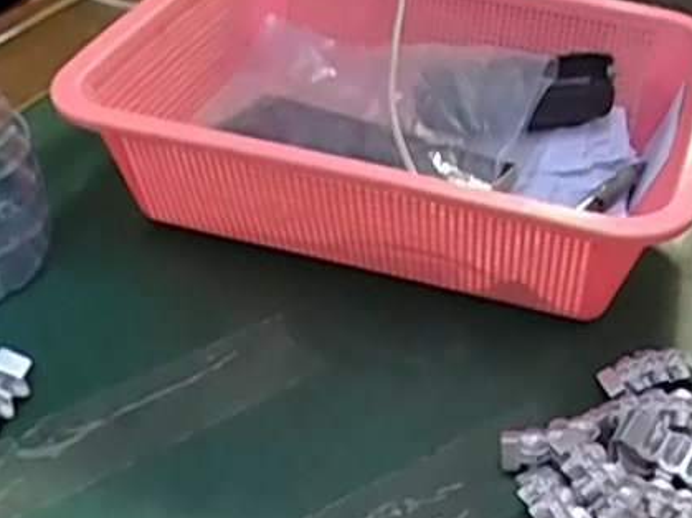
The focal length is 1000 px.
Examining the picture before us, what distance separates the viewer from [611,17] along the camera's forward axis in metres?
0.55

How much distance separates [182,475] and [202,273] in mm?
130

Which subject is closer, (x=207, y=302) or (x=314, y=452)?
(x=314, y=452)

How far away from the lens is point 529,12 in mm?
569

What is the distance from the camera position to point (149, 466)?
0.40m

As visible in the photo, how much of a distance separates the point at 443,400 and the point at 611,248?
0.323 feet

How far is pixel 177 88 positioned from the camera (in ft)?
1.84

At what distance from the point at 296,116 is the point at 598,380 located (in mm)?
206

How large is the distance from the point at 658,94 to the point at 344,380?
25.3 centimetres

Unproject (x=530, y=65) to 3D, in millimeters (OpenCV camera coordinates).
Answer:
(96, -101, 517)

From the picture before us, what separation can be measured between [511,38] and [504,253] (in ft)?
0.61

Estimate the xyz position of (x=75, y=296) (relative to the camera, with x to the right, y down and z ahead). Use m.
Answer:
(-0.128, 0.018, 0.489)

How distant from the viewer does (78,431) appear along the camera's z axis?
42.0 cm

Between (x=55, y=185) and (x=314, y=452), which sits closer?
(x=314, y=452)

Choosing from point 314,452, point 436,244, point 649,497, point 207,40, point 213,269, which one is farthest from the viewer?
point 207,40

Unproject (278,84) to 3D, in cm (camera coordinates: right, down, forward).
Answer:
(-3.9, -10.2, 60.0)

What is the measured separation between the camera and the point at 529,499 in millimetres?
373

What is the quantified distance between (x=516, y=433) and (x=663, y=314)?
13.3 cm

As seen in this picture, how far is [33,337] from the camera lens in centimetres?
46.4

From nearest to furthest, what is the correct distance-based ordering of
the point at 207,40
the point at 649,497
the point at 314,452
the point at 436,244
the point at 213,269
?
1. the point at 649,497
2. the point at 314,452
3. the point at 436,244
4. the point at 213,269
5. the point at 207,40

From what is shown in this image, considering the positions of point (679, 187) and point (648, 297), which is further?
point (648, 297)

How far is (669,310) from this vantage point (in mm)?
483

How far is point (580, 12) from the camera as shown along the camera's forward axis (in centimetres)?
55.7
